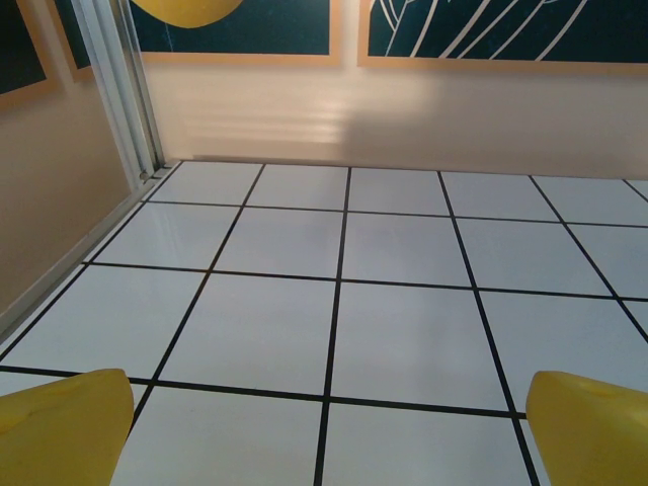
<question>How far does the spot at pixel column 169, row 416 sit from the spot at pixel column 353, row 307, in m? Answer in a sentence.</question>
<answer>The vector from the spot at pixel column 353, row 307 to the spot at pixel column 169, row 416 has a length of 0.131 meters.</answer>
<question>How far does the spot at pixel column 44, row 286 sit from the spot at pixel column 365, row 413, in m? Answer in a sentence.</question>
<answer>The vector from the spot at pixel column 365, row 413 to the spot at pixel column 44, row 286 has a length of 0.251 meters.</answer>
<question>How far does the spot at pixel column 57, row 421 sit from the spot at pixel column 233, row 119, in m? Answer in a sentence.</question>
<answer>The vector from the spot at pixel column 233, row 119 to the spot at pixel column 57, row 421 has a length of 0.451 meters.</answer>
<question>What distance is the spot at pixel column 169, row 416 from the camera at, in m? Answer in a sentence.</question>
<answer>The distance between the camera and the spot at pixel column 169, row 416 comes out to 0.211 meters.</answer>
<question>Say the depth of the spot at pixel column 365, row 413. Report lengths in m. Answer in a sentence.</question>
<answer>The spot at pixel column 365, row 413 is at a depth of 0.212 meters.</answer>
